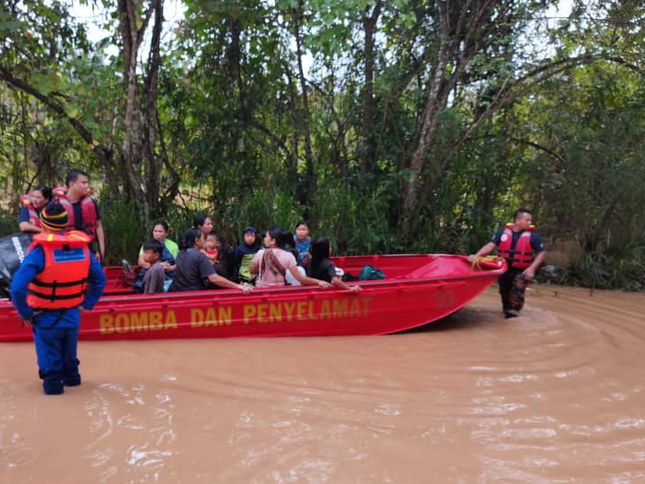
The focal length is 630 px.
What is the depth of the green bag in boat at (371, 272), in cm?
674.2
